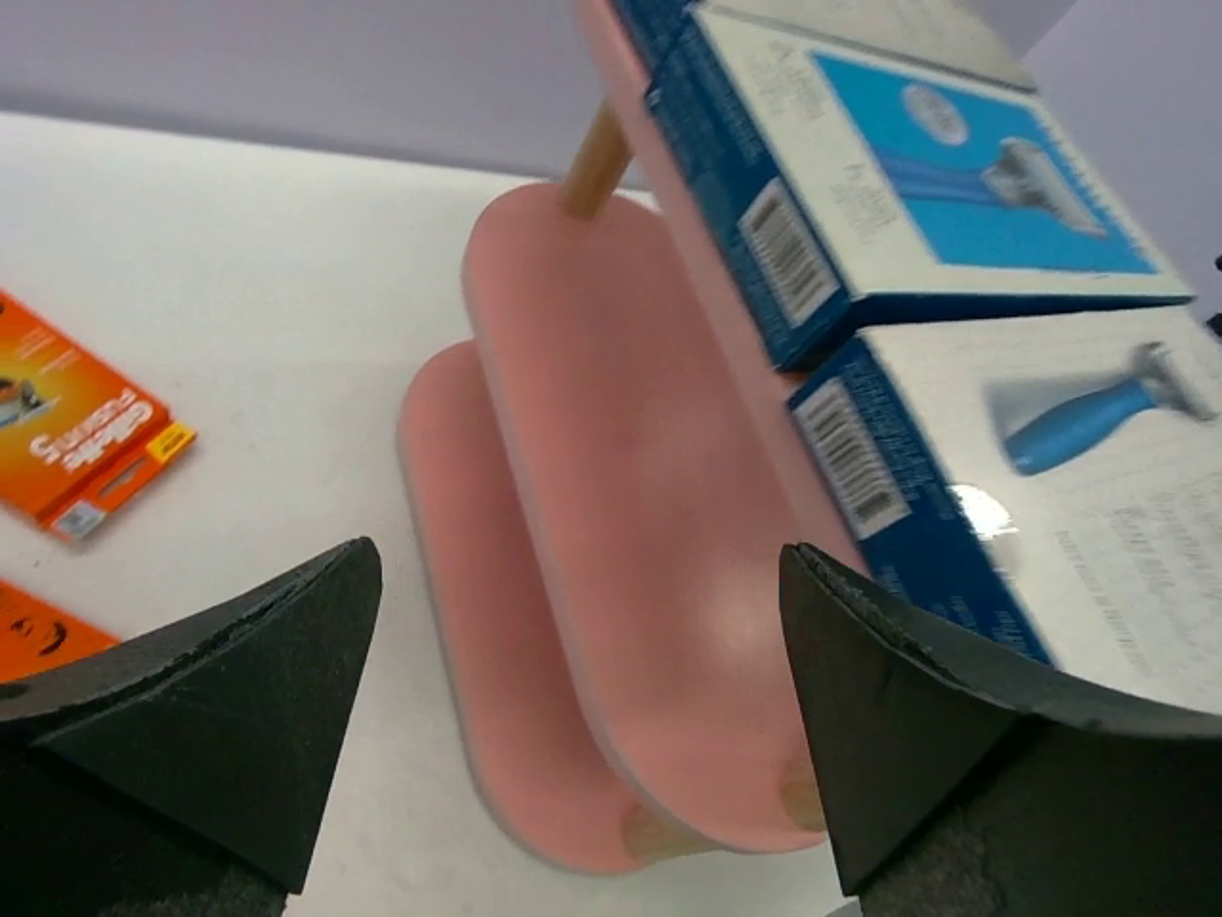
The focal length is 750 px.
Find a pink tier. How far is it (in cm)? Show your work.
Position in the image: (554, 793)
Endpoints: (412, 385), (583, 870)
Size in pixels = √((583 − 412)² + (870 − 385)²) = 514 px
Real size ≈ 34.4 cm
Depth = focal length × real size ÷ size in pixels = 750 × 34.4 ÷ 514 = 50.2 cm
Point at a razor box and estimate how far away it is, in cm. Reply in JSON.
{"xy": [871, 190], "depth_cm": 21.1}
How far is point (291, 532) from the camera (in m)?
0.492
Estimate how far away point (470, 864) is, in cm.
44.4
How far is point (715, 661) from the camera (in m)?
0.353
